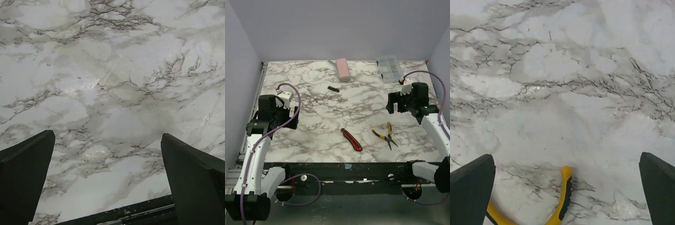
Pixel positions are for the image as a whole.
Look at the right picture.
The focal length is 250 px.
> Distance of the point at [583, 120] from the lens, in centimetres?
About 28.5 cm from the camera.
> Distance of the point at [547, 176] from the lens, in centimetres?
About 28.8 cm from the camera.
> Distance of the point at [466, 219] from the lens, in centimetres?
About 11.3 cm from the camera.
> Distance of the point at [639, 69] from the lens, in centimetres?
About 27.9 cm from the camera.
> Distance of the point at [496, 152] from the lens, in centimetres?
About 29.7 cm from the camera.
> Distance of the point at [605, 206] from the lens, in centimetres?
About 27.8 cm from the camera.
